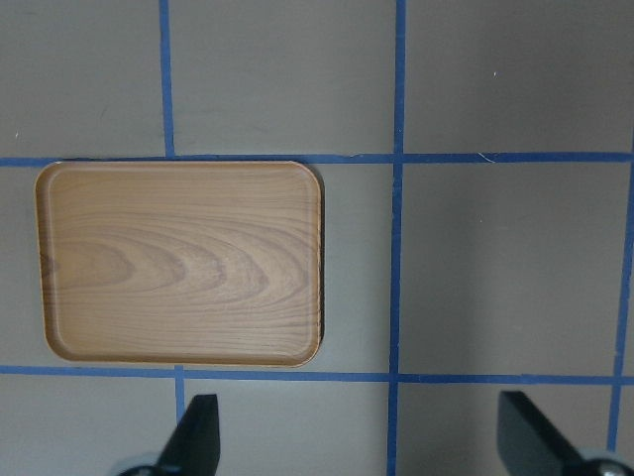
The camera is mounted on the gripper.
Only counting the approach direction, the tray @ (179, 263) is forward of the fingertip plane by 0.349 meters.
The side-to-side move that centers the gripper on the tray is 0.170 meters left.
